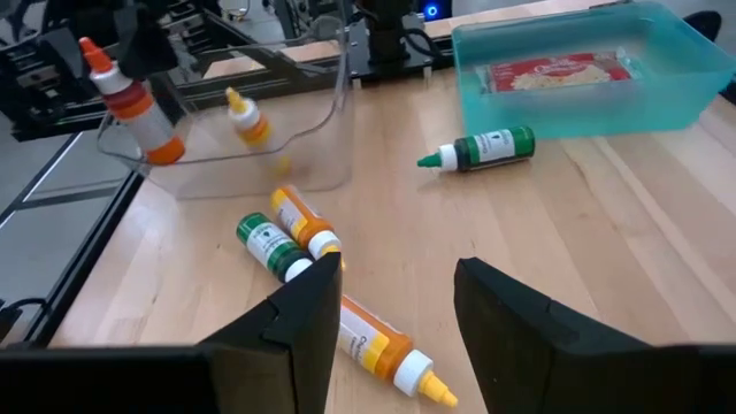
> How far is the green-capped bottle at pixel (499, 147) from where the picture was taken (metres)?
0.38 m
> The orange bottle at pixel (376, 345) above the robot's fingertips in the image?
no
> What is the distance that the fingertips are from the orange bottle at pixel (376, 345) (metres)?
0.16 m
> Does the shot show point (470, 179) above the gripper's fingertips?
yes
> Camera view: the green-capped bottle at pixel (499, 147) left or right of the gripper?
right
